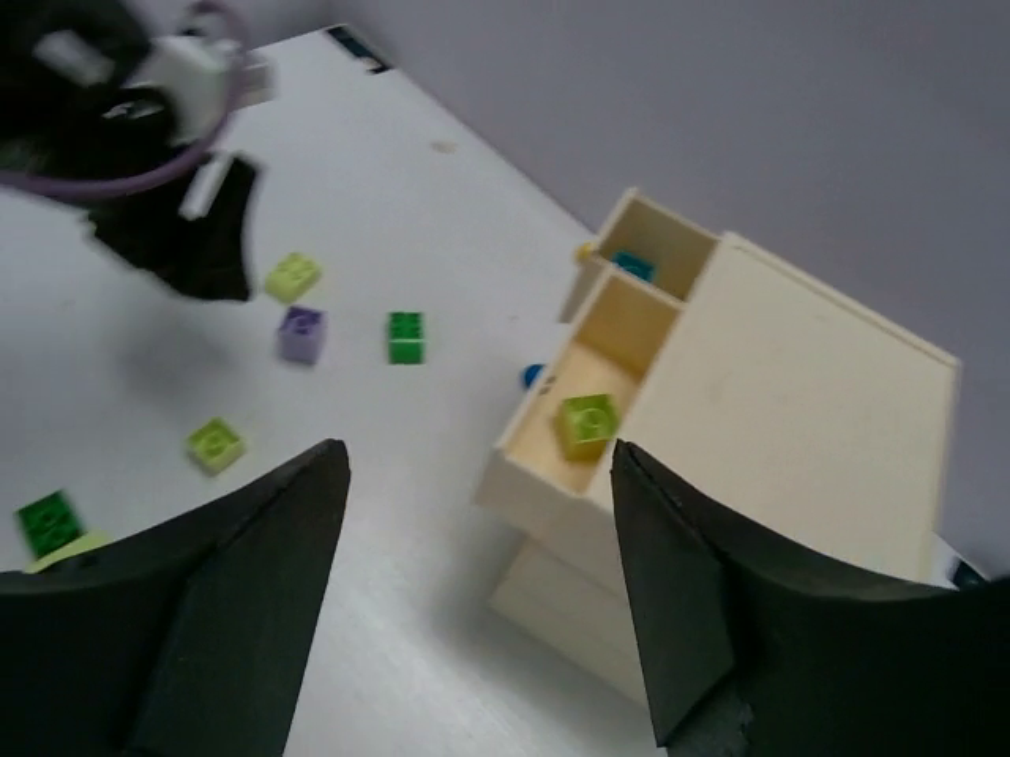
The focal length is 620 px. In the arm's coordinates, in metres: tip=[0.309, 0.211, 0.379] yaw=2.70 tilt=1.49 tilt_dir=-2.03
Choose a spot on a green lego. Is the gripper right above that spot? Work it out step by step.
Green lego: pixel (51, 524)
Going straight down, the gripper lands at: (390, 687)
Error right in the picture ≈ -0.250 m
Error up in the picture ≈ 0.092 m
Picture right, in the arm's axes = (cos(yaw), sin(yaw)) = (cos(2.70), sin(2.70)) = (-0.904, 0.427)
Picture up, in the arm's axes = (-sin(yaw), cos(yaw)) = (-0.427, -0.904)
Move = error right × picture right + error up × picture up = -0.250 × (-0.904, 0.427) + 0.092 × (-0.427, -0.904) = (0.187, -0.190) m
New position = tip + move = (0.309, 0.211) + (0.187, -0.190) = (0.496, 0.021) m
Length of the move = √(0.187² + (-0.190)²) = 0.267 m
Lined up (within 0.02 m)? 0.267 ≥ 0.02, so no
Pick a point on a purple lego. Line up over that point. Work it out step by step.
Purple lego: pixel (303, 330)
Going straight down, the gripper lands at: (390, 687)
Error right in the picture ≈ -0.107 m
Error up in the picture ≈ 0.271 m
Picture right, in the arm's axes = (cos(yaw), sin(yaw)) = (cos(2.70), sin(2.70)) = (-0.904, 0.427)
Picture up, in the arm's axes = (-sin(yaw), cos(yaw)) = (-0.427, -0.904)
Move = error right × picture right + error up × picture up = -0.107 × (-0.904, 0.427) + 0.271 × (-0.427, -0.904) = (-0.019, -0.291) m
New position = tip + move = (0.309, 0.211) + (-0.019, -0.291) = (0.290, -0.080) m
Length of the move = √((-0.019)² + (-0.291)²) = 0.292 m
Lined up before moving (within 0.02 m)? 0.292 ≥ 0.02, so no
